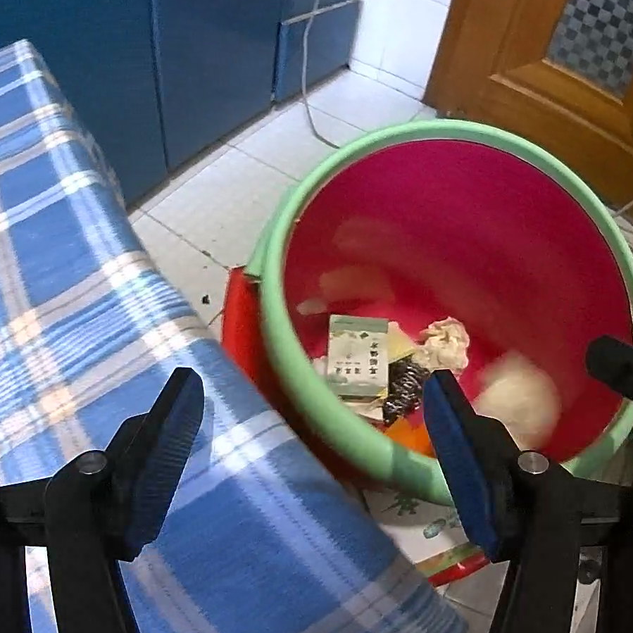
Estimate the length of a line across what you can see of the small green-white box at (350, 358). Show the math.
Actual span: about 5.9 cm
Endpoints: (326, 357), (389, 362)
Span in pixels = sqrt((389 - 326)^2 + (362 - 357)^2) = 63 px
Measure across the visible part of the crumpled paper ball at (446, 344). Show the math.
Actual span: about 4.9 cm
Endpoints: (421, 339), (467, 349)
Span in pixels = sqrt((467 - 421)^2 + (349 - 339)^2) = 47 px
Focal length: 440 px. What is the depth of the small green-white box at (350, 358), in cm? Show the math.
Distance from the camera = focal length * actual span / span in pixels = 440 * 5.9 / 63 = 41.2 cm
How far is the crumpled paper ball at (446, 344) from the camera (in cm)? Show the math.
Distance from the camera = focal length * actual span / span in pixels = 440 * 4.9 / 47 = 45.9 cm
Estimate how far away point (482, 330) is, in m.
0.424
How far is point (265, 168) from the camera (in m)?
1.042
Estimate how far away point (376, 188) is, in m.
0.309
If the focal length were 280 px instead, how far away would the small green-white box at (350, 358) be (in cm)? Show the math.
Distance from the camera = focal length * actual span / span in pixels = 280 * 5.9 / 63 = 26.2 cm
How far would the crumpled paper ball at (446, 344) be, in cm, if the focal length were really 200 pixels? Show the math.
Distance from the camera = focal length * actual span / span in pixels = 200 * 4.9 / 47 = 20.9 cm
